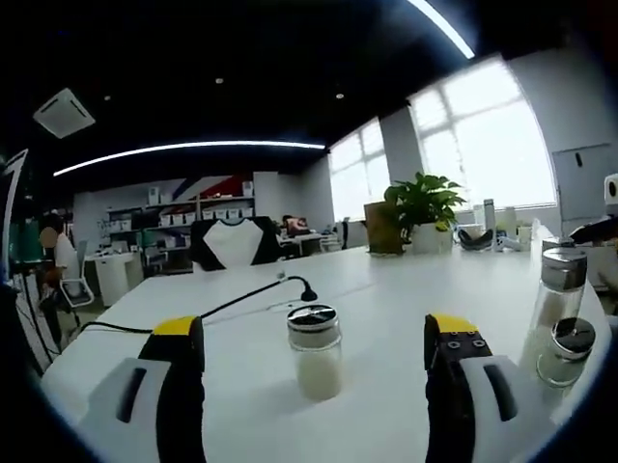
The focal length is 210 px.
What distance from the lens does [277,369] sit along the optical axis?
193 millimetres

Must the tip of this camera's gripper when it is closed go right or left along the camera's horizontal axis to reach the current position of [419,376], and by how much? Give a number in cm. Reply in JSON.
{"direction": "right", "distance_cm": 10.8}

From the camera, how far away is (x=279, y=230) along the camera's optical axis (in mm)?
3060

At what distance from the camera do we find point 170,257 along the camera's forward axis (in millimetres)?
3844

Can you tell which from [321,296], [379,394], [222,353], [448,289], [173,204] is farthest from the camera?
[173,204]

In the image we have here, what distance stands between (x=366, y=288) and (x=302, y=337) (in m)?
0.356

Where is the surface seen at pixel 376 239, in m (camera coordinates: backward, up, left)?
(-0.965, -0.048, -0.294)

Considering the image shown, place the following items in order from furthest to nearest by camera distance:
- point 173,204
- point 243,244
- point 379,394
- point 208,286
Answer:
point 173,204
point 243,244
point 208,286
point 379,394

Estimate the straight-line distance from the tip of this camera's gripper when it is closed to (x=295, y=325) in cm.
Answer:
3.8

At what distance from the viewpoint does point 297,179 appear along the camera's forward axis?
18.625ft

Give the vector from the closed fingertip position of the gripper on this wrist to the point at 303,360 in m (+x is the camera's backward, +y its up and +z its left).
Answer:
(-0.023, -0.060, 0.008)

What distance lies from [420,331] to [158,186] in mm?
5526

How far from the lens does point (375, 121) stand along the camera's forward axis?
3146 millimetres

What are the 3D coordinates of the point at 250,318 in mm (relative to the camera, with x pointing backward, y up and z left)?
(-345, -168, 122)

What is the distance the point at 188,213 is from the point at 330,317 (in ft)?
16.660

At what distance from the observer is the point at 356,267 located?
727 mm

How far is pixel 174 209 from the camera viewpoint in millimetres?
4038

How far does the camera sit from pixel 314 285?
0.552 meters

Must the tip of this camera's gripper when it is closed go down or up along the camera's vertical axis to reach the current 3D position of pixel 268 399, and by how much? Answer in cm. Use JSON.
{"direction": "down", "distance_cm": 11.3}

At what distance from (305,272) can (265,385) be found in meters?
0.572

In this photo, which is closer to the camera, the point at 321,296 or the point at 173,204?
the point at 321,296

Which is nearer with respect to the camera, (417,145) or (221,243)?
(221,243)

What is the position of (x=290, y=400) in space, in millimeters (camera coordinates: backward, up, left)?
(-141, -161, 24)

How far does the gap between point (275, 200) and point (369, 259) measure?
4.718 meters

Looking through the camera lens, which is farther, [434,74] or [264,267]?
[434,74]

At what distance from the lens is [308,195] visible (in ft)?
17.968

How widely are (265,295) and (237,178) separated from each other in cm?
500.3
